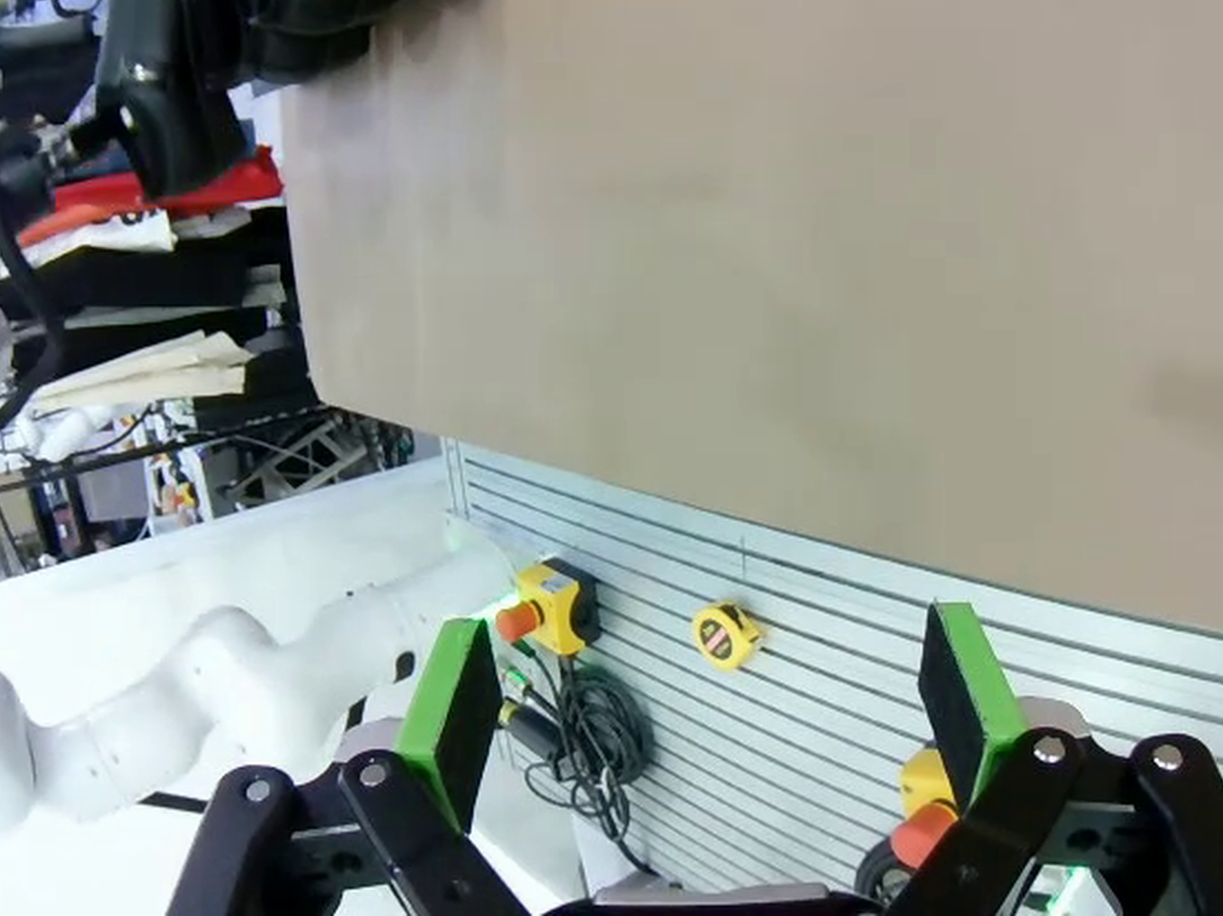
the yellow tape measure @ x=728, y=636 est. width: 5.9 centimeters
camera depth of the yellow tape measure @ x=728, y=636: 68.5 centimeters
